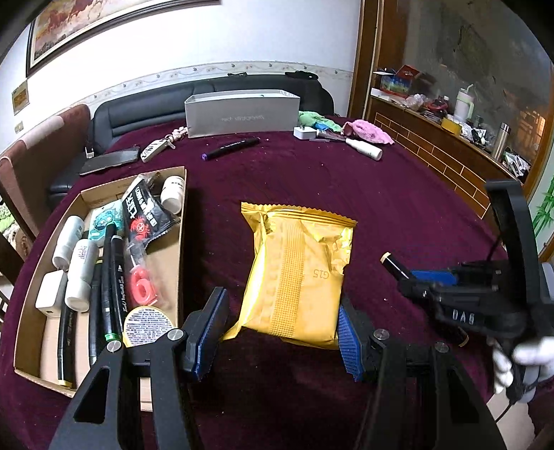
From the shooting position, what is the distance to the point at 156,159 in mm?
409

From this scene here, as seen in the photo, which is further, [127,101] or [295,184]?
[127,101]

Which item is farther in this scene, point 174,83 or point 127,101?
point 174,83

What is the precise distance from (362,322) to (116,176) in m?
0.48

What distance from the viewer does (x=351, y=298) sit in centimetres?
19.5

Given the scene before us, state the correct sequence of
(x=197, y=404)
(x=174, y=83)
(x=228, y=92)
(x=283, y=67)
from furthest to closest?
(x=283, y=67), (x=174, y=83), (x=228, y=92), (x=197, y=404)

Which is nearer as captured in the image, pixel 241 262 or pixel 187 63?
pixel 241 262

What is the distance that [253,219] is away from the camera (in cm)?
11.8

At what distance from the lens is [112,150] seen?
0.47 meters

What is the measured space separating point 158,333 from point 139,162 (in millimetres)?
420

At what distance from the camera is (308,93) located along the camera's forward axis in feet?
4.64

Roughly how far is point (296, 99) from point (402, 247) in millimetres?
437

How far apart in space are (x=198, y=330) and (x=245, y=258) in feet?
0.50

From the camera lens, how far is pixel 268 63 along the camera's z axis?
54.15 inches

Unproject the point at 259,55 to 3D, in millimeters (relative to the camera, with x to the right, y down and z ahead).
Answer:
(-134, -1325, 1314)

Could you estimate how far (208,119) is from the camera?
1.549 feet

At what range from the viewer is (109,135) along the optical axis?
1094 millimetres

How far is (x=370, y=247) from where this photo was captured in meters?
0.25

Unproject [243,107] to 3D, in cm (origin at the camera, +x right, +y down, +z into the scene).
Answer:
(-8.0, -28.8, 47.4)

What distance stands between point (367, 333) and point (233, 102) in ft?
1.74

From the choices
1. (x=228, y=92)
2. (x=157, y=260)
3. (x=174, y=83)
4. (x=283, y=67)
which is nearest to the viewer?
(x=157, y=260)

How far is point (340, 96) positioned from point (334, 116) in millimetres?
1238

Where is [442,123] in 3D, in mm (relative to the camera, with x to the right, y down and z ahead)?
(787, -504, 739)
